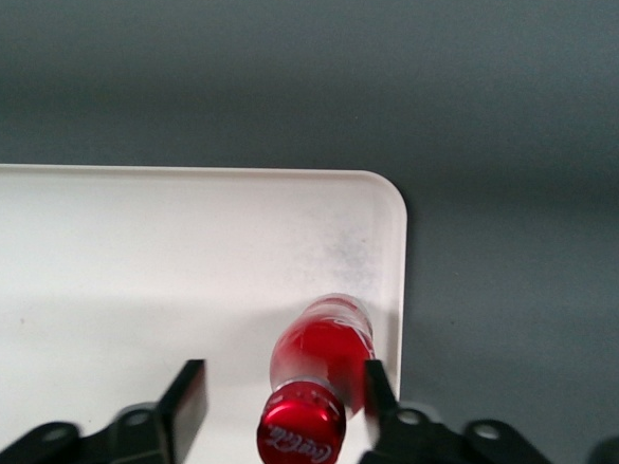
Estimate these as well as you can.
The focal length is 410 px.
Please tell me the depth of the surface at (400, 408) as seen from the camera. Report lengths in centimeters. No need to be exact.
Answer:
11 cm.
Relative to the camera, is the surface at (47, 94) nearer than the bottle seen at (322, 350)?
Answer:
No.
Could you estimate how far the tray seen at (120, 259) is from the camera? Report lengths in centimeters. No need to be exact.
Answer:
32 cm.
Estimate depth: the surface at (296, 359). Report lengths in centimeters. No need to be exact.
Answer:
18 cm.
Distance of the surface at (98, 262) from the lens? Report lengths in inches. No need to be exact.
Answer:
12 in.
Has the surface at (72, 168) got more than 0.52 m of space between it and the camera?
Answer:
No.
